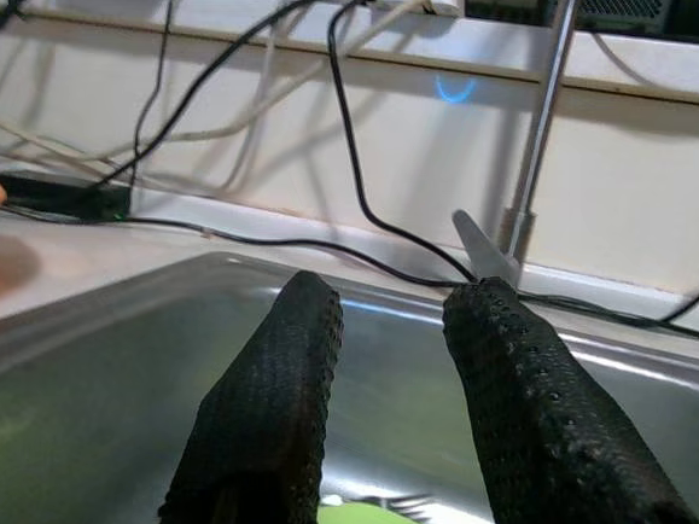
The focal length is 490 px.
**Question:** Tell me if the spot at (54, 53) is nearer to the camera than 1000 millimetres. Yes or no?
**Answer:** yes

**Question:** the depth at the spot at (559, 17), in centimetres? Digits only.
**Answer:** 35.0

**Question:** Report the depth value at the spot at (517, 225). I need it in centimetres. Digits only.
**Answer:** 38.7

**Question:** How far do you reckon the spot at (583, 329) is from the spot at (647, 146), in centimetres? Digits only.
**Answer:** 16.7

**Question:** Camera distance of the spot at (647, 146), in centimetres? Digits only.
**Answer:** 40.6

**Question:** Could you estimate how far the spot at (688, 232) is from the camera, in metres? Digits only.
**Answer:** 0.412

